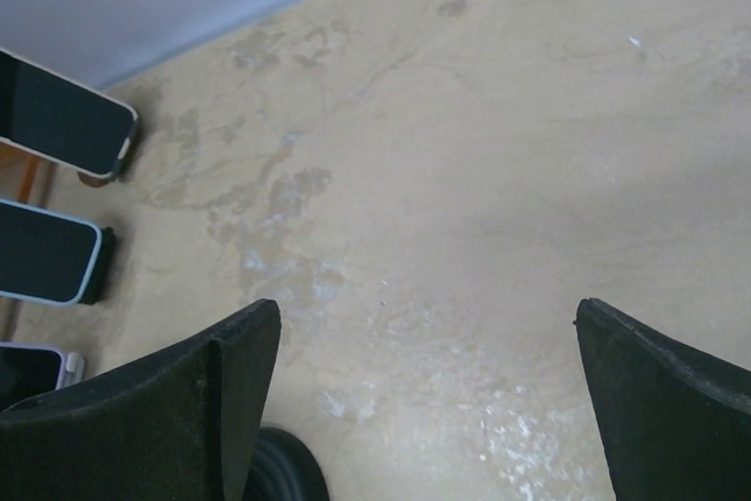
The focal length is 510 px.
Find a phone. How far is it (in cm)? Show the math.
Pixel: (4, 97)
Endpoints: (10, 144), (43, 69)
Span in pixels = √((43 − 10)² + (144 − 69)²) = 82 px
Real span ≈ 7.2 cm
Depth = focal length × real span ÷ span in pixels = 510 × 7.2 ÷ 82 = 44.8 cm
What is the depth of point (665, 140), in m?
0.270
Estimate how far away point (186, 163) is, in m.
0.456
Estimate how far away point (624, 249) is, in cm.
26.4
